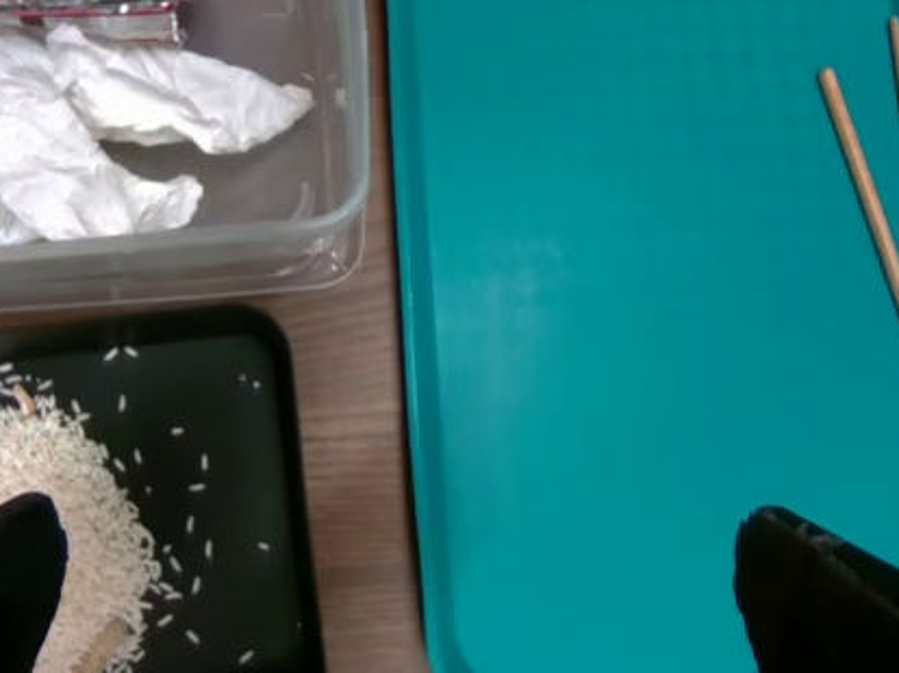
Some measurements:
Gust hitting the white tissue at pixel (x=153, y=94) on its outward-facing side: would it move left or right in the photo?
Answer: Right.
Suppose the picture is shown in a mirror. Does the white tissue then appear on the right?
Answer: Yes.
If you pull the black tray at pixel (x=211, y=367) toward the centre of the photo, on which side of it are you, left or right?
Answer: Right.
